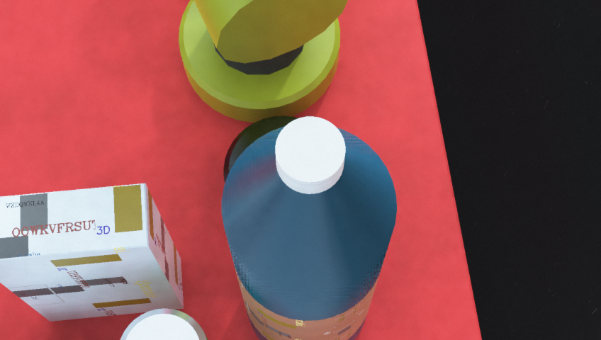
Next, the distance between the bottle at pixel (x=308, y=229) and the box at pixel (x=88, y=253). No need to be exact. Spell it out. -> Sixteen centimetres.
From where this photo was taken, how far away is the box at pixel (x=88, y=253)? No need to be exact. Spell it out. -> Fifty-five centimetres.
How long would a straight line from pixel (x=263, y=25) to pixel (x=225, y=26) be? No need to be exact. Spell it out. -> Three centimetres.
How far does the camera sit from the bottle at pixel (x=308, y=229)? No need to be exact. Spell it out. -> Forty-five centimetres.
Using depth, how far is pixel (x=76, y=315) from pixel (x=229, y=146)? No need to be exact. Spell it out. -> Sixteen centimetres.
How long would a straight line from pixel (x=223, y=80) to pixel (x=427, y=27) be? No need to be exact. Spell it out. -> Seventy-four centimetres.
